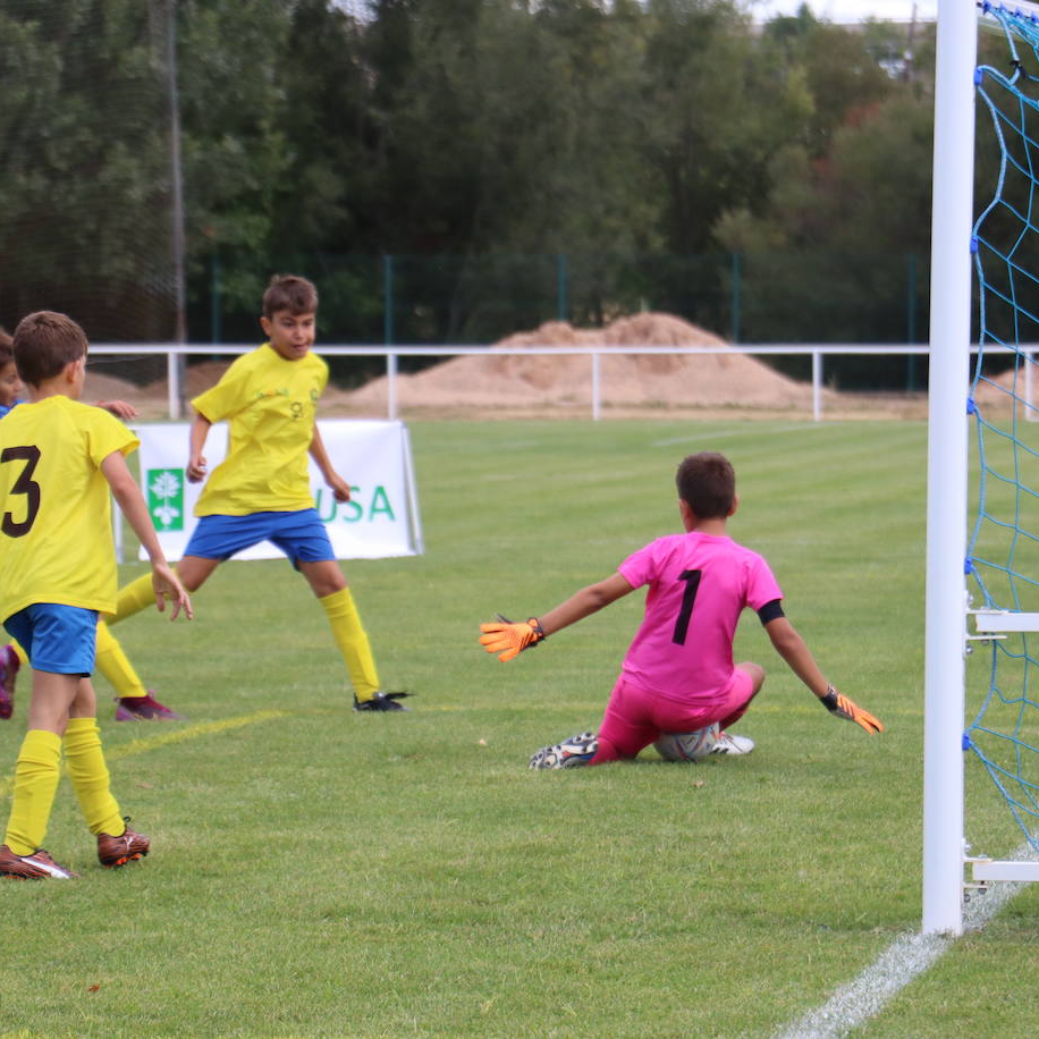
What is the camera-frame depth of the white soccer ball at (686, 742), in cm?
1310.2
